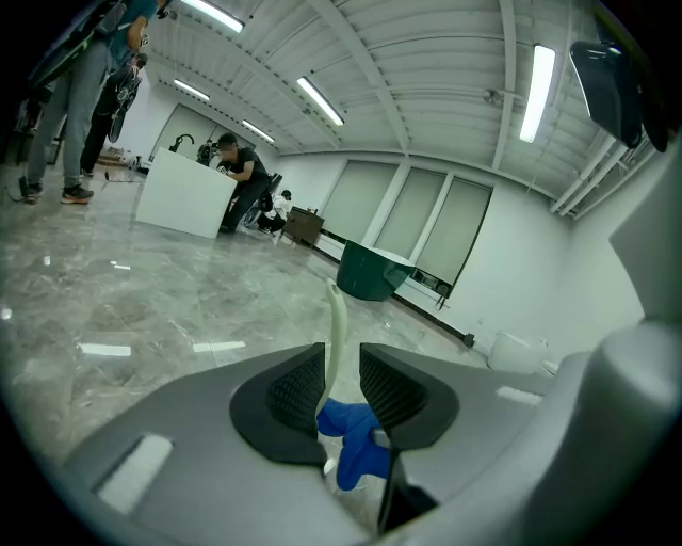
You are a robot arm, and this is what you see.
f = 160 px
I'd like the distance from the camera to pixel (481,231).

~2.072 m

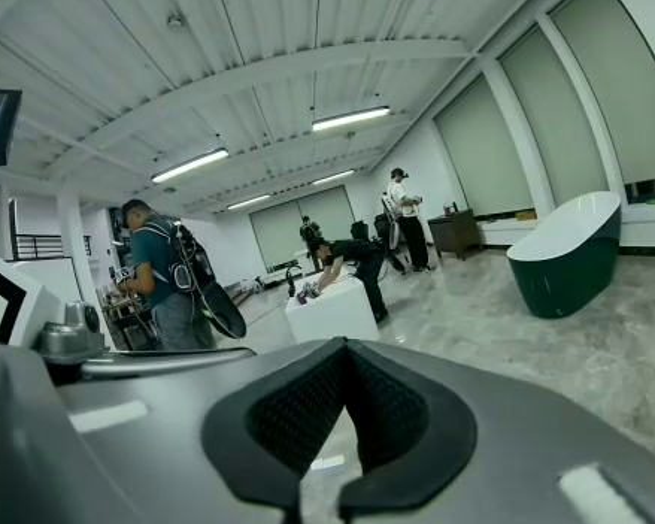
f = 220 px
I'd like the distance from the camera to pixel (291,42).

~1.500 m

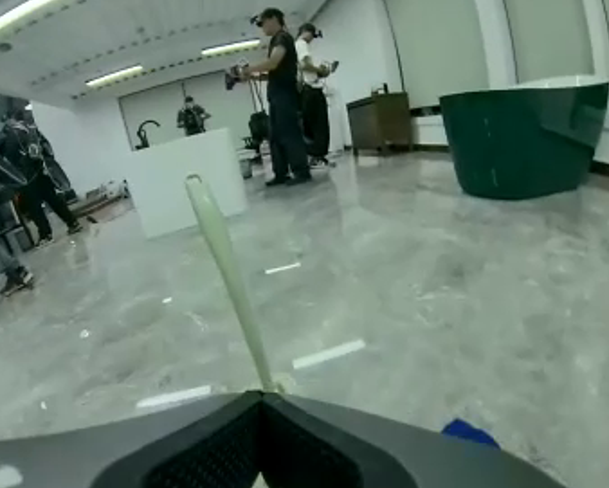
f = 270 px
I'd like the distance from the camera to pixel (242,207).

~1.770 m

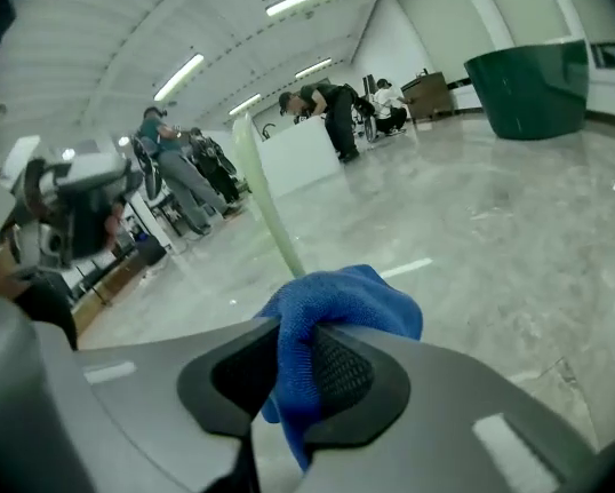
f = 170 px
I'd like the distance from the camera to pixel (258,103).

~4.204 m

